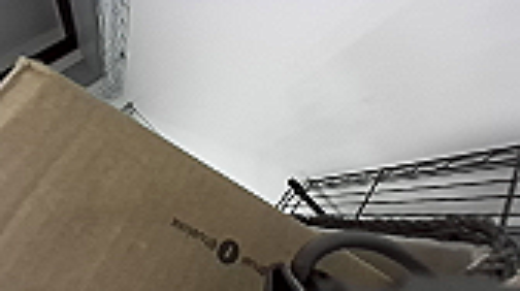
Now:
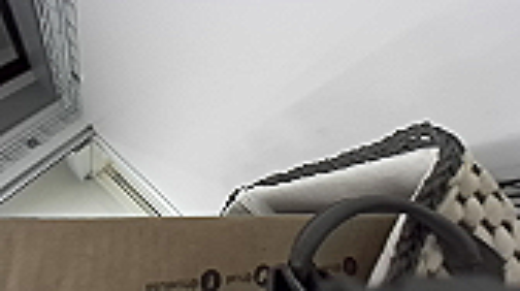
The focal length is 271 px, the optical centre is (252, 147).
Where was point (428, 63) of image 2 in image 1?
[487, 31]
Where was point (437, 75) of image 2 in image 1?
[495, 43]
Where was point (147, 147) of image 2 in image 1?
[185, 123]
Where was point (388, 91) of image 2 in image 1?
[443, 59]
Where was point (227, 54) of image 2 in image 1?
[284, 28]
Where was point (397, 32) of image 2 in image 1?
[459, 2]
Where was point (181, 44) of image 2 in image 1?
[238, 20]
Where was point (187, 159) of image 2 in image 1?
[225, 134]
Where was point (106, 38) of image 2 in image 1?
[161, 16]
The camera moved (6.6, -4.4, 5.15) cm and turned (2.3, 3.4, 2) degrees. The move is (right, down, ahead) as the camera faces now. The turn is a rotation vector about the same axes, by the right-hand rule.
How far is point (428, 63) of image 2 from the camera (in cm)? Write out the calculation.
In image 1: (487, 31)
Lens distortion: small
With the camera's turn undone = (487, 31) rotated by (-2.3, -3.4, -2) degrees = (453, 41)
Parallax in x = 453 - 428 = 25 px
Pixels from centre = 453 - 252 = 201 px
Depth = (focal length * move right - pixels from centre * move ahead) / parallax = (271 * 6.6 - 201 * 5.15) / 25 = (1788.6 - 1035.15) / 25 = 753.45 / 25 = 30.1 cm
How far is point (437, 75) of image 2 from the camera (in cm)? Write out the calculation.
In image 1: (495, 43)
Lens distortion: small
With the camera's turn undone = (495, 43) rotated by (-2.3, -3.4, -2) degrees = (461, 52)
Parallax in x = 461 - 437 = 24 px
Pixels from centre = 461 - 252 = 209 px
Depth = (focal length * move right - pixels from centre * move ahead) / parallax = (271 * 6.6 - 209 * 5.15) / 24 = (1788.6 - 1076.35) / 24 = 712.25 / 24 = 29.7 cm
